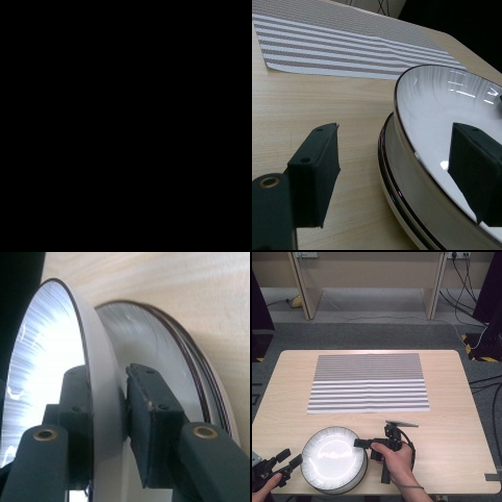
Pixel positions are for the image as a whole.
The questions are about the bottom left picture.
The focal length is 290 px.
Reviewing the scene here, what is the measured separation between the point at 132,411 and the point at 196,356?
3.4 cm

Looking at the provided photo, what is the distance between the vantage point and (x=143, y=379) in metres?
0.092

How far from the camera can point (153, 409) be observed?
0.075 meters

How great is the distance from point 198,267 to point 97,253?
0.475 ft

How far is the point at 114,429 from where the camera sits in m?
0.087

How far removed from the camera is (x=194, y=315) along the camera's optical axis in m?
0.170

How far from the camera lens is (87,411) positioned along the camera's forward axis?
0.247 ft

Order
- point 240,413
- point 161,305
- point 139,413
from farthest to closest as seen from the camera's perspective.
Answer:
point 161,305, point 240,413, point 139,413

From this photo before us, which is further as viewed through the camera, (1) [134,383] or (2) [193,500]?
(1) [134,383]

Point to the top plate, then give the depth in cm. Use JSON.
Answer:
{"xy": [93, 361], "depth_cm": 9.2}

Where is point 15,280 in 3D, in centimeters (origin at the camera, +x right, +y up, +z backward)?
(-45.3, 40.2, -111.3)

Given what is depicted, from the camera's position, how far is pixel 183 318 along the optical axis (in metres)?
0.176

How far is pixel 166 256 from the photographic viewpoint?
0.195 meters

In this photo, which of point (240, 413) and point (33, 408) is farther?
point (33, 408)

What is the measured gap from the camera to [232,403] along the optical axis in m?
0.145

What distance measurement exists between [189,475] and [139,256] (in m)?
0.191

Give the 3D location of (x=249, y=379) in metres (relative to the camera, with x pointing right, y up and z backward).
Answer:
(0.056, -0.001, -0.139)

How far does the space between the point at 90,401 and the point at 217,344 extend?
0.317 feet
